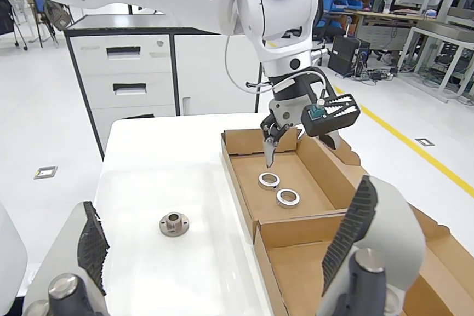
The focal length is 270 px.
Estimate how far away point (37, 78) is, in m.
2.852
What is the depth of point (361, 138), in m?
2.253
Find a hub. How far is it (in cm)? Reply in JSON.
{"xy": [175, 224], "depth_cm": 48.7}
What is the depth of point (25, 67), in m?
3.145
